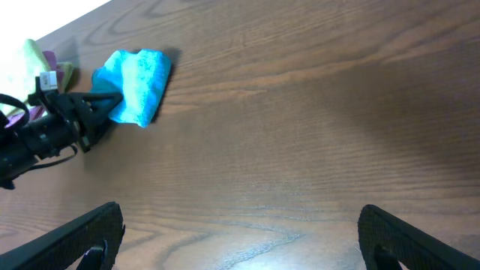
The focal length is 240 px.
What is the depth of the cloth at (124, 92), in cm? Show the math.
Physical span ≈ 12.1 cm
Opposite edges: (117, 121), (136, 53)
Apparent span = √((136 − 117)² + (121 − 53)²) = 71 px
Depth = focal length × physical span ÷ apparent span = 240 × 12.1 ÷ 71 = 40.9 cm
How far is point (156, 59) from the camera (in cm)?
39.5
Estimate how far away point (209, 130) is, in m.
0.350
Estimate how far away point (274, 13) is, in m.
0.359
